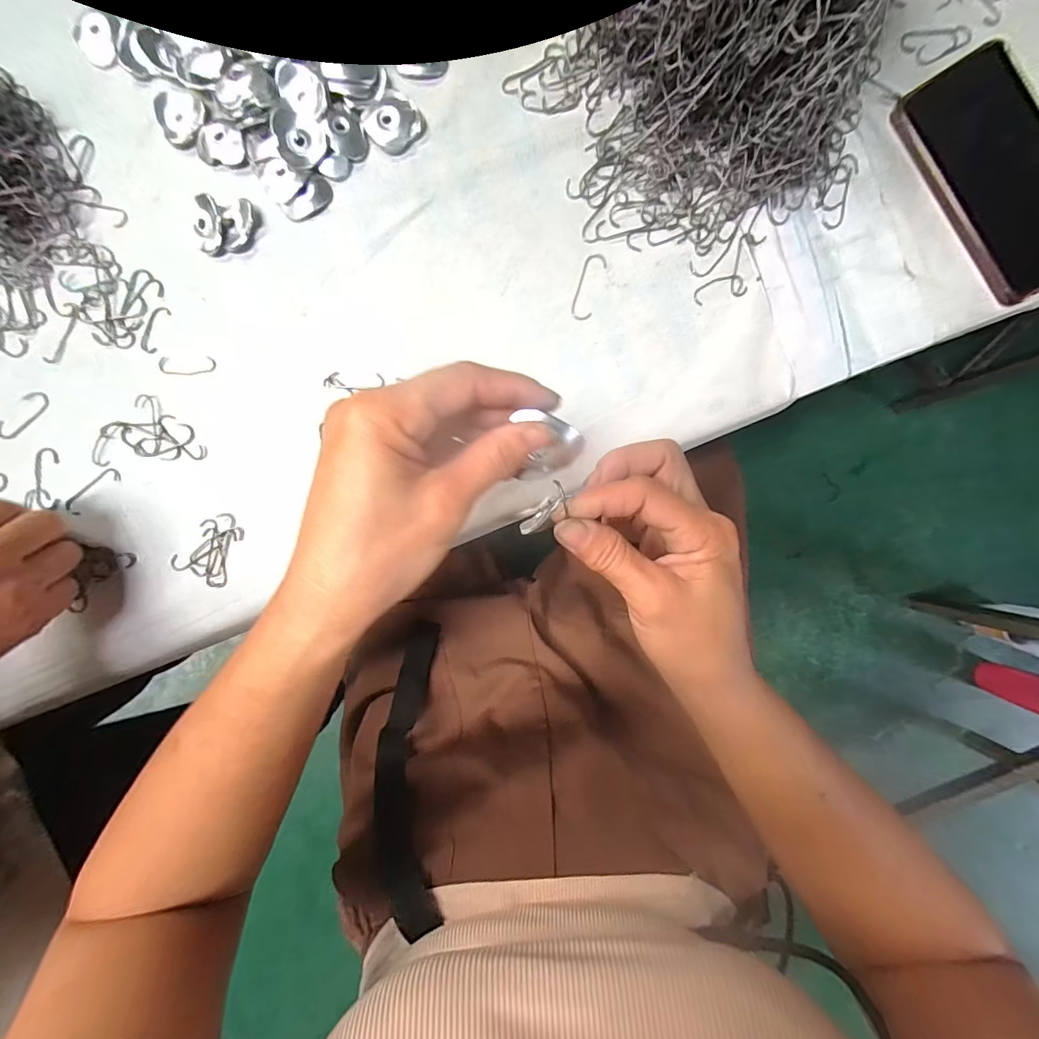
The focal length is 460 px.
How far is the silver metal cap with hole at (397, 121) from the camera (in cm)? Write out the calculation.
Opposite edges: (371, 102), (414, 144)
True size ~ 4.2 cm
Size in the image = sqrt((414 - 371)**2 + (144 - 102)**2) = 60 px
Depth = focal length * true size / size in the image = 460 * 4.2 / 60 = 32.2 cm
